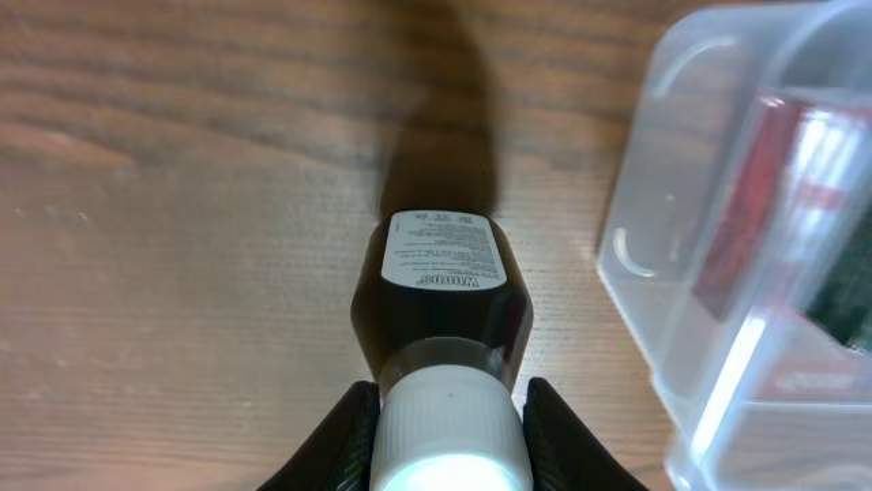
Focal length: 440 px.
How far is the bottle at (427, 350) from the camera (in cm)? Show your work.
Actual size ≈ 4.5 cm
Edge pixels: (363, 350), (522, 350)
Size in the image = 522 − 363 = 159 px
Depth = focal length × actual size / size in the image = 440 × 4.5 / 159 = 12.5 cm
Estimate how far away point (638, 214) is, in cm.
18.8
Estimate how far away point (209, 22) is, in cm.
14.7
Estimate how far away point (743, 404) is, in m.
0.249
